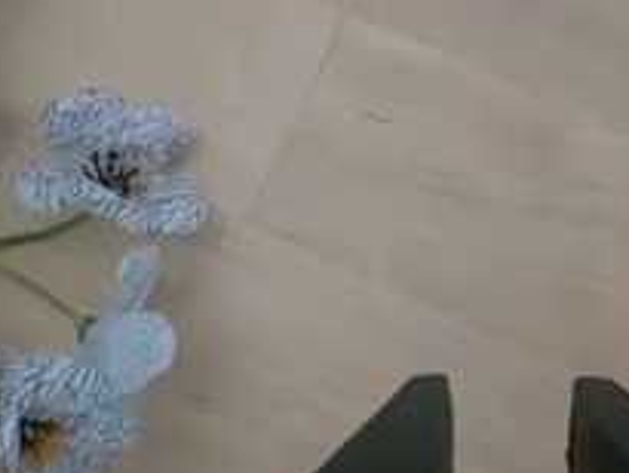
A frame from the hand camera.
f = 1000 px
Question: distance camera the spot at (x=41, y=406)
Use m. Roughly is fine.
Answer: 0.19 m

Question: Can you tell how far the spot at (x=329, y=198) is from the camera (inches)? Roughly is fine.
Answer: 8 in

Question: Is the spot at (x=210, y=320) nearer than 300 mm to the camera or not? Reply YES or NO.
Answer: YES

